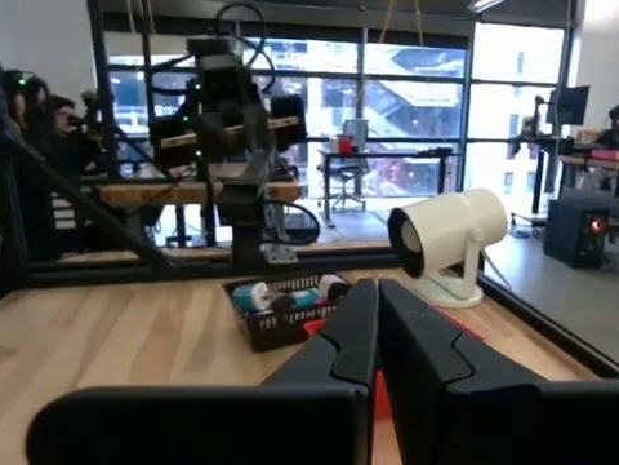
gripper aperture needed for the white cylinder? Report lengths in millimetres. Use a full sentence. The white cylinder has a width of 98 millimetres.
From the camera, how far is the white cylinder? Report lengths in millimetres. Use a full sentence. The white cylinder appears at a camera distance of 580 millimetres.
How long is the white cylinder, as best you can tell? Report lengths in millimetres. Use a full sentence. The true length of the white cylinder, not its pixel size, is 172 millimetres.
